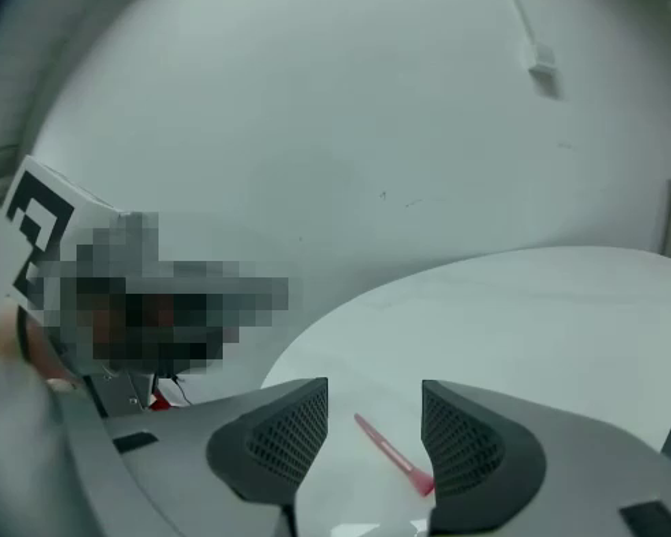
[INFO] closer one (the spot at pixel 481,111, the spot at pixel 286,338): the spot at pixel 481,111
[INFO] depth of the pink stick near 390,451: 0.17 metres
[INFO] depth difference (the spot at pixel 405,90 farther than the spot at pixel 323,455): 0.22 metres
